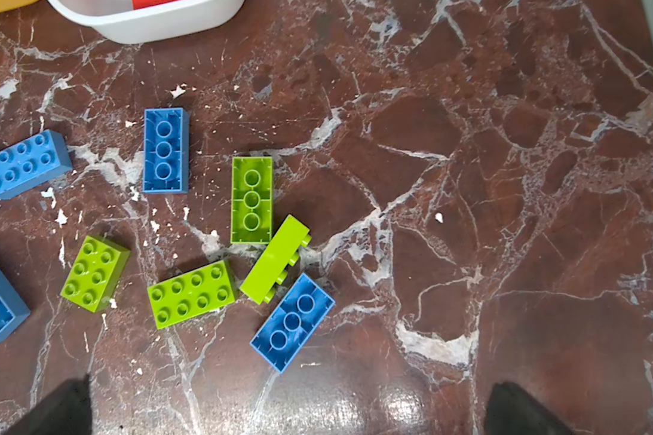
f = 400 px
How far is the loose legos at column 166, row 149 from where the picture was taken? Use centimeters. 33.8
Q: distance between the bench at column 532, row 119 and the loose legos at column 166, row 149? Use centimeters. 30.4
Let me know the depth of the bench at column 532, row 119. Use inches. 13.2
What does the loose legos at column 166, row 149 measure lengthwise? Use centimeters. 6.7
